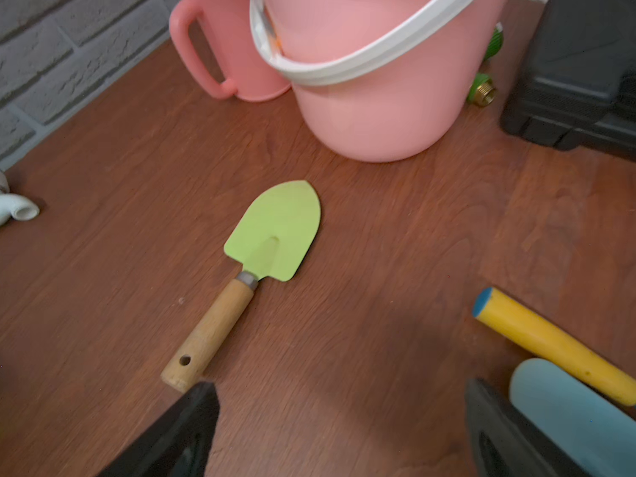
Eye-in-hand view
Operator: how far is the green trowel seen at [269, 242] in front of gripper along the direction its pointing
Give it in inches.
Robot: 6.8 inches.
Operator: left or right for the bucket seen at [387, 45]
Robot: Right.
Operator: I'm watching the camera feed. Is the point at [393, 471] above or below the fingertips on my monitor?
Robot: Below.
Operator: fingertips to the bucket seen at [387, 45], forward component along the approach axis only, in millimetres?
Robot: 125 millimetres.
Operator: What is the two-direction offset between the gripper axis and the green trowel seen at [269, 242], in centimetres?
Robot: 7.2 centimetres to the left, 3.6 centimetres down.
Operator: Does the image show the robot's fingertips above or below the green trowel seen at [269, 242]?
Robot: Below.
